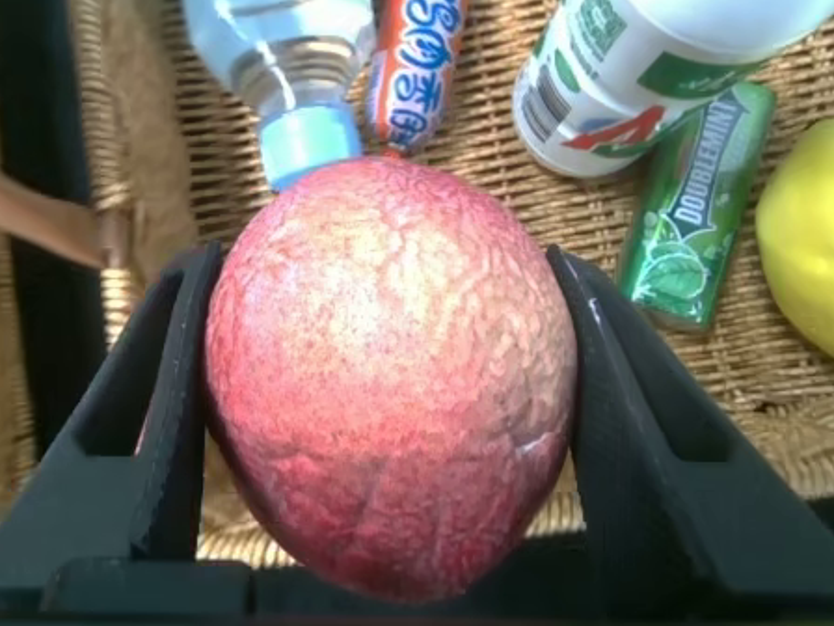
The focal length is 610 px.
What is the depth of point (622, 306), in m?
0.11
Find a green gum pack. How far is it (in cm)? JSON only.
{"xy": [693, 207], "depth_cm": 19.2}
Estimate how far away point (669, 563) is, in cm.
7.8
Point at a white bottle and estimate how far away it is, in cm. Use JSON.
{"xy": [637, 49], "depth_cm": 13.5}
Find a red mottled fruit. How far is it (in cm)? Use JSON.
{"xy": [384, 375], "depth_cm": 8.8}
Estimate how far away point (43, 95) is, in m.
0.25
